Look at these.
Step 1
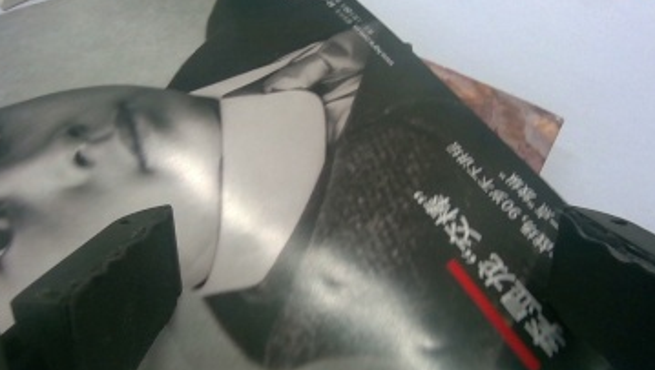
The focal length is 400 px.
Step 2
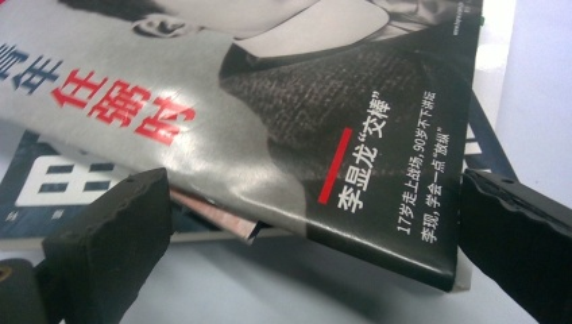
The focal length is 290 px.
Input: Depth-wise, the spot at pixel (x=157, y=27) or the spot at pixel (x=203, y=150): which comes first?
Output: The spot at pixel (x=203, y=150).
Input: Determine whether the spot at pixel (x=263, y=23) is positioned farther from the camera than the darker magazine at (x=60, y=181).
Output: Yes.
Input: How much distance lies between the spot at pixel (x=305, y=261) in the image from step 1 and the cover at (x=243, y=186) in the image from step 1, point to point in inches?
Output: 1.2 inches.
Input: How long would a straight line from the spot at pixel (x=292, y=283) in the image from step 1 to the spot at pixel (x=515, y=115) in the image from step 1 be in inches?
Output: 3.6 inches.
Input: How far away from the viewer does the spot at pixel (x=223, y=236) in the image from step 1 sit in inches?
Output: 4.1 inches.
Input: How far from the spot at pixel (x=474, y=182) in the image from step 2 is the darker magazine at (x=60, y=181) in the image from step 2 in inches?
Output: 5.1 inches.
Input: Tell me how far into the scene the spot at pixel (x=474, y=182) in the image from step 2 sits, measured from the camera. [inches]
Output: 2.9 inches.
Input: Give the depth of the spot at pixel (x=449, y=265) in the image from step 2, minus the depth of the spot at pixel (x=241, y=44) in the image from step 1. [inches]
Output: -2.9 inches.
